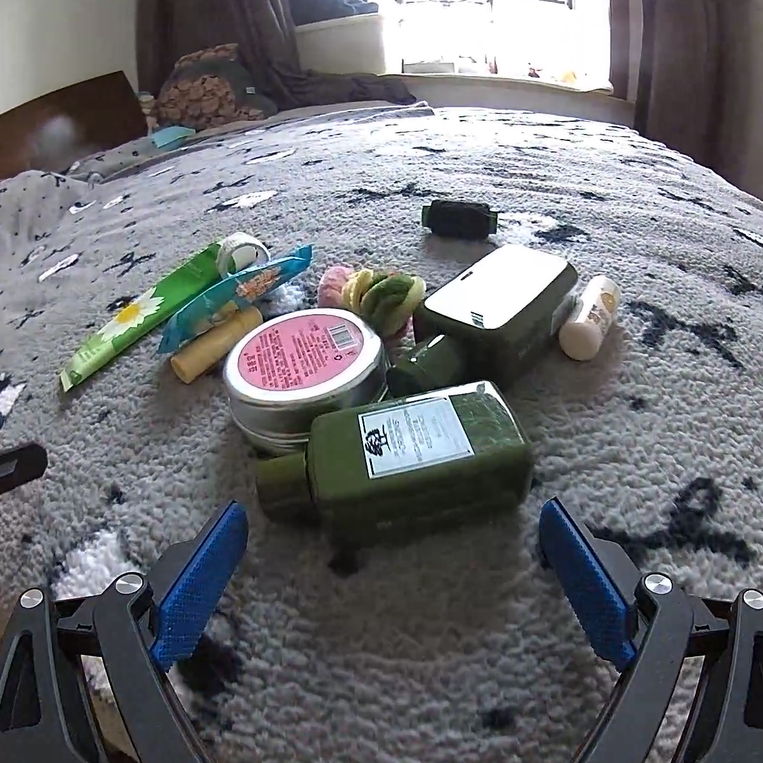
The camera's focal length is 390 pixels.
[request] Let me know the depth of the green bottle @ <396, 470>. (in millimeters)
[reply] 105 mm
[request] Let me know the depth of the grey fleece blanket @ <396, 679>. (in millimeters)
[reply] 87 mm
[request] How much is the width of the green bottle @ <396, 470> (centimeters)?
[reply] 4 cm
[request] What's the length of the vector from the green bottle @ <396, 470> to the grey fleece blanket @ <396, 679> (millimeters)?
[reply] 60 mm
